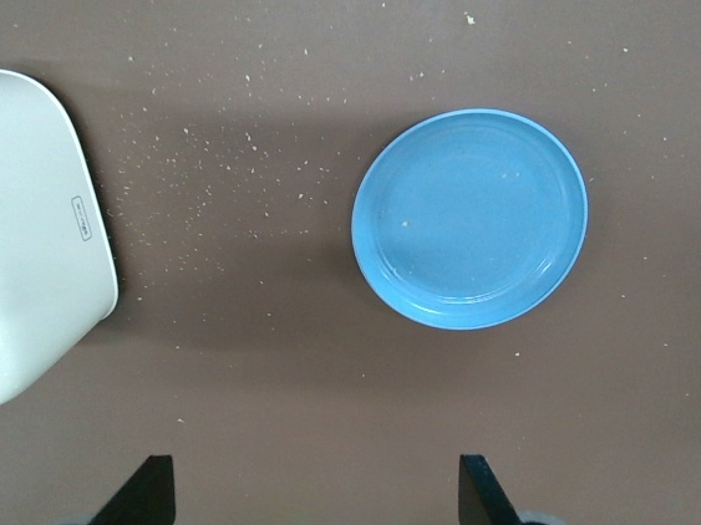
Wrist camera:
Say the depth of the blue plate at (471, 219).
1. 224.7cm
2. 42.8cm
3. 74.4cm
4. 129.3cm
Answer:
2
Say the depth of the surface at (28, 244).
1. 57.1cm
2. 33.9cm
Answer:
2
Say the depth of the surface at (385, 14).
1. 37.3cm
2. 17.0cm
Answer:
1
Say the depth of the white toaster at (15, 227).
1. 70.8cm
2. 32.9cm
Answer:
2
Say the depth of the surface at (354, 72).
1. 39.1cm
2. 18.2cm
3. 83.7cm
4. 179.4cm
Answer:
1
